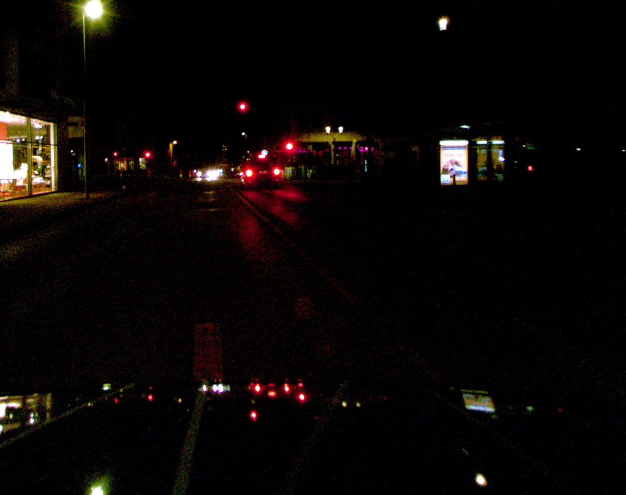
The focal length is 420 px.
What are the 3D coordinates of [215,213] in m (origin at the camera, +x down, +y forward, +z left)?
(-1.03, 13.29, 3.18)

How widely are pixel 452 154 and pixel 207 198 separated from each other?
35.1 ft

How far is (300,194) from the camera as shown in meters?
20.4

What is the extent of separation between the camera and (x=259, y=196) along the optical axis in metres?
19.6

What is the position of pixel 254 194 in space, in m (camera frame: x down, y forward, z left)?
(-2.62, 21.07, 3.01)

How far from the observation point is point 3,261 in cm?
654

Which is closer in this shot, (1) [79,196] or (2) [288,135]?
(1) [79,196]

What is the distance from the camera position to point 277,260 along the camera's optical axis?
7.22 m

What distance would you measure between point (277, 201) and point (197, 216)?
516 cm

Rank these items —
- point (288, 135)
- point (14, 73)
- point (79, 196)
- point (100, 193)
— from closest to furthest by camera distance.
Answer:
point (14, 73) < point (79, 196) < point (100, 193) < point (288, 135)

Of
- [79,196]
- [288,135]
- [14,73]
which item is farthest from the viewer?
[288,135]

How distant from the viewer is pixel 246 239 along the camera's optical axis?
9143mm

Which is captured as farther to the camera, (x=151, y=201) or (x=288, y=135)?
(x=288, y=135)

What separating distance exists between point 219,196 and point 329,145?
2119cm

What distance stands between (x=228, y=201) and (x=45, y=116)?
900 cm

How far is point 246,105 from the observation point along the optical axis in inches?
1268

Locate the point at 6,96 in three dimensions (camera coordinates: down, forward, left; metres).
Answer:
(-5.59, 13.18, 11.68)

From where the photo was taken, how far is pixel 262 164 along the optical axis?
2328 centimetres

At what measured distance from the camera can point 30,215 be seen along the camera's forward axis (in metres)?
11.3

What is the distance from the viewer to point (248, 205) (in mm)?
15869

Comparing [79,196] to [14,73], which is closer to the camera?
[14,73]

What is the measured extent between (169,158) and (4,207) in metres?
50.4

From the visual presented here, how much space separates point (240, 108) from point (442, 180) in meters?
18.6
